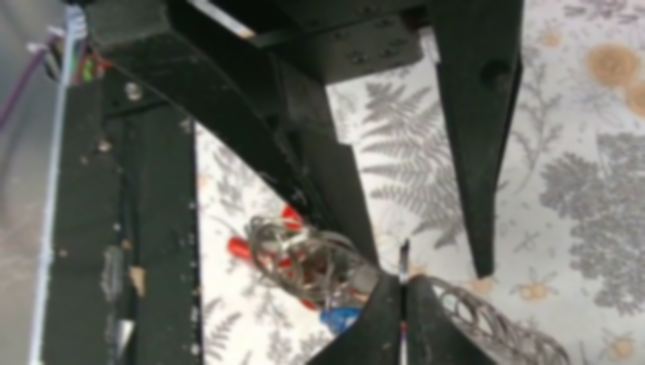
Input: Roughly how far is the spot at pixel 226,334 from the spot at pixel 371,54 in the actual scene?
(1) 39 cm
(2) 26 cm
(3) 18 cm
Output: 2
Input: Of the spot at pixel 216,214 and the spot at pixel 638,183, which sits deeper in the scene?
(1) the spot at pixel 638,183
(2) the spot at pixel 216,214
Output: 2
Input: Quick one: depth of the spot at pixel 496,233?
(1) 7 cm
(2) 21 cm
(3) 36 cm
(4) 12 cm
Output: 3
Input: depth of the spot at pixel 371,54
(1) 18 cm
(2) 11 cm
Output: 1
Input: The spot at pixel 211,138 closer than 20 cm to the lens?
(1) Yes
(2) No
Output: 2
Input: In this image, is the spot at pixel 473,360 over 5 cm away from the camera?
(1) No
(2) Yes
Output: 2
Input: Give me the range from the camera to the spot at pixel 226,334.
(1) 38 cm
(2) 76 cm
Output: 1
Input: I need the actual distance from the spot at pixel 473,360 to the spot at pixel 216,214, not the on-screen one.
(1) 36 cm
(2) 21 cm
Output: 1
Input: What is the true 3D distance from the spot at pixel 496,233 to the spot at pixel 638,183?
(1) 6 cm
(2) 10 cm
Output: 2
